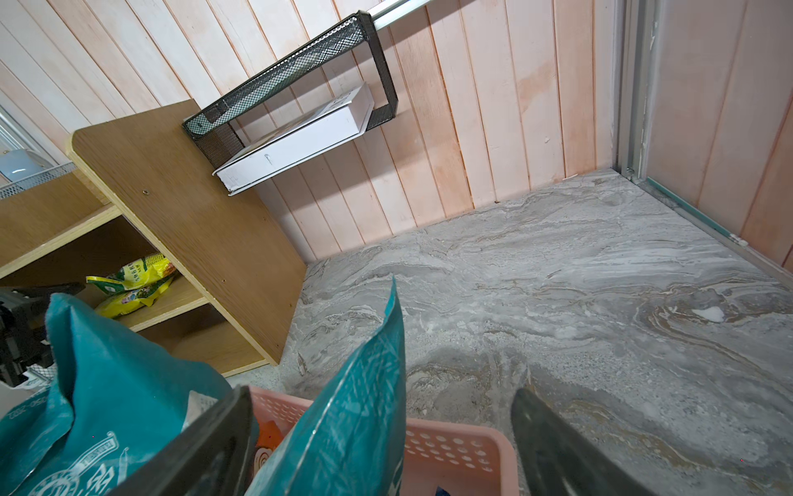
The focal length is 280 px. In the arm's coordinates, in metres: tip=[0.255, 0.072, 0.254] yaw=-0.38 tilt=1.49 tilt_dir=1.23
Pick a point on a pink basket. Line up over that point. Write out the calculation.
Pink basket: at (458, 457)
Where the gripper would land: below the picture
Offset right in the picture ≈ -0.016 m
Offset up in the picture ≈ 0.066 m
Picture right, in the arm's axes = (cos(yaw), sin(yaw)) = (cos(-0.38), sin(-0.38)) = (0.929, -0.371)
Picture up, in the arm's axes = (-sin(yaw), cos(yaw)) = (0.371, 0.929)
Move = offset right × picture right + offset up × picture up = -0.016 × (0.929, -0.371) + 0.066 × (0.371, 0.929) = (0.010, 0.067) m
New position = tip + move = (0.255, 0.072) + (0.010, 0.067) = (0.265, 0.139) m
Distance to move = √(0.010² + 0.067²) = 0.068 m
Lined up already (within 0.02 m)? 0.068 ≥ 0.02, so no
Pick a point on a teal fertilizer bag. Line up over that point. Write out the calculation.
Teal fertilizer bag: at (84, 432)
Where the gripper would land: below the picture
Offset right in the picture ≈ -0.218 m
Offset up in the picture ≈ 0.036 m
Picture right, in the arm's axes = (cos(yaw), sin(yaw)) = (cos(-0.38), sin(-0.38)) = (0.929, -0.371)
Picture up, in the arm's axes = (-sin(yaw), cos(yaw)) = (0.371, 0.929)
Move = offset right × picture right + offset up × picture up = -0.218 × (0.929, -0.371) + 0.036 × (0.371, 0.929) = (-0.189, 0.114) m
New position = tip + move = (0.255, 0.072) + (-0.189, 0.114) = (0.066, 0.186) m
Distance to move = √((-0.189)² + 0.114²) = 0.221 m
Lined up already (within 0.02 m)? 0.221 ≥ 0.02, so no
